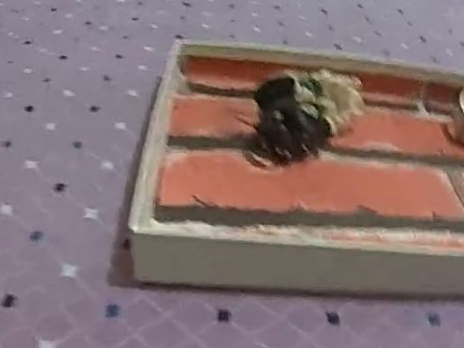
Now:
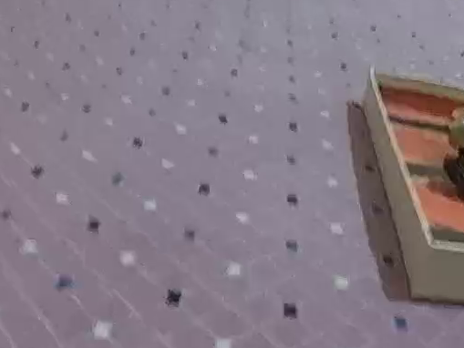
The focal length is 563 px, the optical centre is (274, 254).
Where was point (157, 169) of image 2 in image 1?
out of view
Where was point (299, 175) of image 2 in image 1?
[82, 162]
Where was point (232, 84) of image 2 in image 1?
[56, 69]
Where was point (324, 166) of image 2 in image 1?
[110, 149]
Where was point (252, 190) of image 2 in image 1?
[26, 181]
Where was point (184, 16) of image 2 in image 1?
[45, 1]
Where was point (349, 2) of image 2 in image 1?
out of view
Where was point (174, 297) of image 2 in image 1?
out of view
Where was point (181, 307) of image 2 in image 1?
out of view
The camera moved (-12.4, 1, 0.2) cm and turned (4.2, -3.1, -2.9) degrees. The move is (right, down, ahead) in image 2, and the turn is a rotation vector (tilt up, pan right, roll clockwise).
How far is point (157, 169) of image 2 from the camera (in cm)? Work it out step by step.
Match in image 1: out of view, so can't triangulate
Depth by eye: about 34.9 cm
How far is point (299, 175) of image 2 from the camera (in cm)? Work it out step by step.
Match in image 1: (82, 162)
Lens distortion: too large to triangulate
Depth by eye: about 36.4 cm
